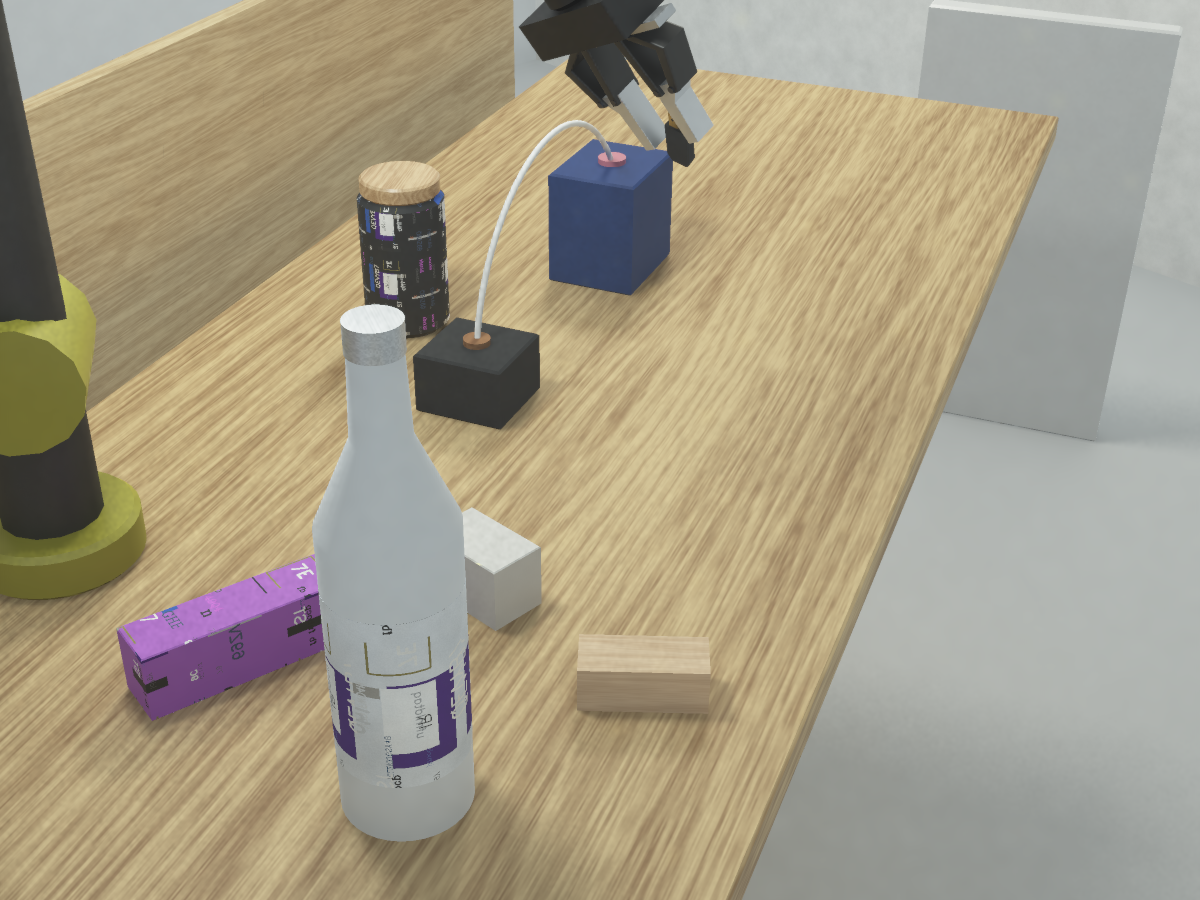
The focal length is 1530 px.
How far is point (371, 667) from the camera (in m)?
0.78
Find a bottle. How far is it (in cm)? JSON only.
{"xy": [393, 603], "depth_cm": 75.7}
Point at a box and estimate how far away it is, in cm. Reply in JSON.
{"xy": [499, 571], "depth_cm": 97.8}
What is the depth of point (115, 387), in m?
1.42
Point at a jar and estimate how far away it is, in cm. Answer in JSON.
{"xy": [405, 243], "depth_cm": 129.5}
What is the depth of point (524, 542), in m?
1.00
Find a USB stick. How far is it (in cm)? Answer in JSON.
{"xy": [678, 144], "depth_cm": 100.3}
